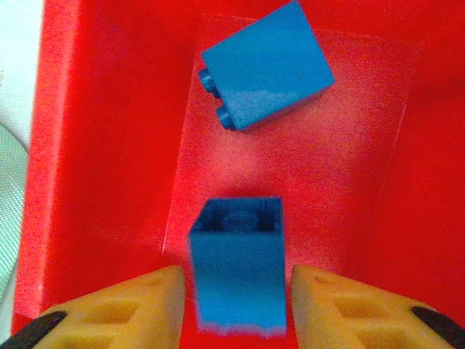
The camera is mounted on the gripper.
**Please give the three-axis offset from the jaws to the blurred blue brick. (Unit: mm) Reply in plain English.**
1 millimetre right, 1 millimetre up and 3 millimetres forward in the gripper frame.

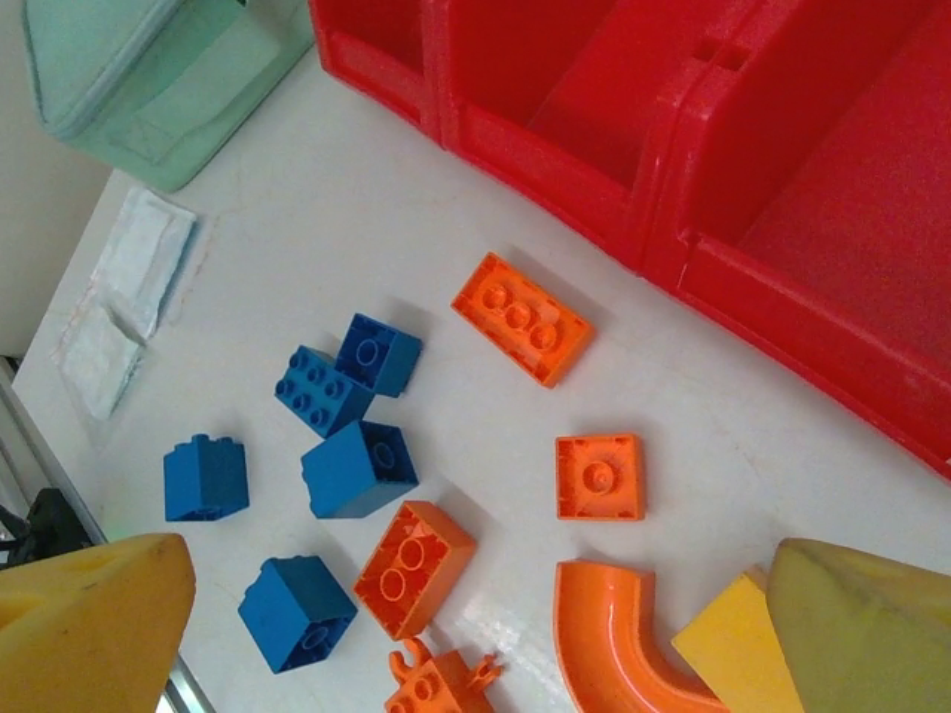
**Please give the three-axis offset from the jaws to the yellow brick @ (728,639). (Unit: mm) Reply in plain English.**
73 millimetres right, 79 millimetres down and 47 millimetres forward in the gripper frame.

